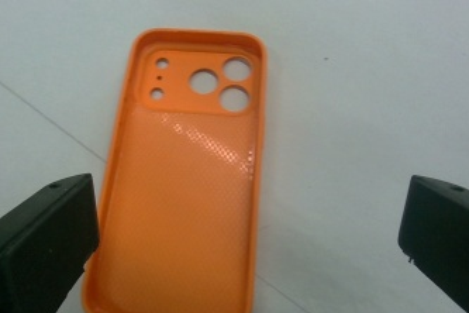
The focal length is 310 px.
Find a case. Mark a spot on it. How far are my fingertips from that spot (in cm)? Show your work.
Where the fingertips would meet: pixel (243, 192), depth ≈ 11.2 cm
Case: pixel (185, 191), depth ≈ 15.5 cm
Ahead = object depth − fingertip depth = 15.5 − 11.2 = 4.3 cm
Right of the fingertips ≈ -2.6 cm
Down from the fingertips ≈ 0.2 cm
Total distance = √(ahead² + right² + down²) = √(4.3² + (-2.6)² + 0.2²) = 5.0 cm
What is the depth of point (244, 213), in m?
0.151
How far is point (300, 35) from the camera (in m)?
0.185
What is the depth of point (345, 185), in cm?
15.5
